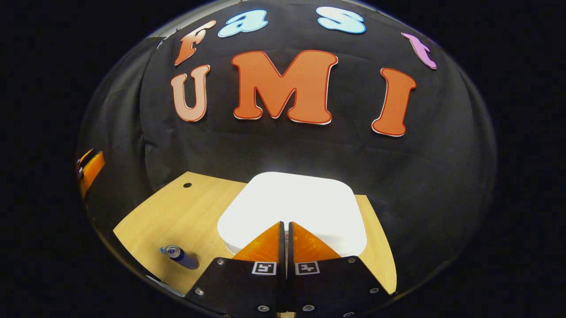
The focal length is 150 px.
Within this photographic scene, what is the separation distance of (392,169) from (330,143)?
297mm

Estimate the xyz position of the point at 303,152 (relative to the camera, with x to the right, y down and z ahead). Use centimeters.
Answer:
(6.8, -4.0, 49.2)

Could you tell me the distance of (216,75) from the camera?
39.1cm

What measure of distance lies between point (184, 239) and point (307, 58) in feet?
2.49

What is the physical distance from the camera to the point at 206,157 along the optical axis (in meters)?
0.59

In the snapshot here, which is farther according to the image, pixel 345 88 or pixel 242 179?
pixel 242 179

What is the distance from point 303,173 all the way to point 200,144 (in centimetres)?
47.7

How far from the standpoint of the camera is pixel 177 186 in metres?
0.57

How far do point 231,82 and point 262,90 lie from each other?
0.14m

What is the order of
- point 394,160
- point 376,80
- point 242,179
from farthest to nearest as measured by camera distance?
point 242,179
point 394,160
point 376,80

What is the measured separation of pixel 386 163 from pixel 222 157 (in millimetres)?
683

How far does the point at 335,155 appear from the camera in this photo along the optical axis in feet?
1.55

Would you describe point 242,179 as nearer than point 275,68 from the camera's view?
No

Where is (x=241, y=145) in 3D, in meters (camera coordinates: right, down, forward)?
(-0.163, -0.077, 0.528)

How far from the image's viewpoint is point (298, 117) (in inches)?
16.73

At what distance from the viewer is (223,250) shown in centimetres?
31.3

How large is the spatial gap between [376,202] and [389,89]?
0.54m

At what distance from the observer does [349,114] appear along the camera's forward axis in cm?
38.9

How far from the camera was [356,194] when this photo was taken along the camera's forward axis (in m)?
0.55

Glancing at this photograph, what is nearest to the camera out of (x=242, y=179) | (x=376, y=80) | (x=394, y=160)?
(x=376, y=80)

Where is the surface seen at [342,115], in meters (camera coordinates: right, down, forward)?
(0.185, -0.170, 0.395)

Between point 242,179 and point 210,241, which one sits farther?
point 242,179

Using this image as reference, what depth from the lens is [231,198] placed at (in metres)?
0.54
